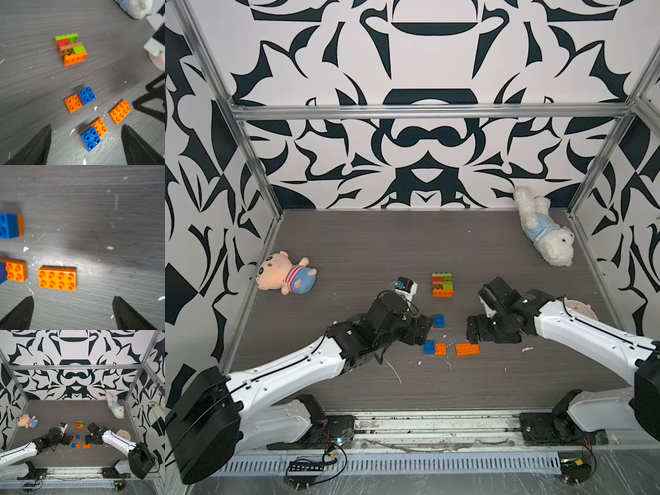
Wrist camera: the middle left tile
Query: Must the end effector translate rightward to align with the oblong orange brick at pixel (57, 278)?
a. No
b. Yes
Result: a
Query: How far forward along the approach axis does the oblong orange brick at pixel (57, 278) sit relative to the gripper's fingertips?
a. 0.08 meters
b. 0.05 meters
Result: b
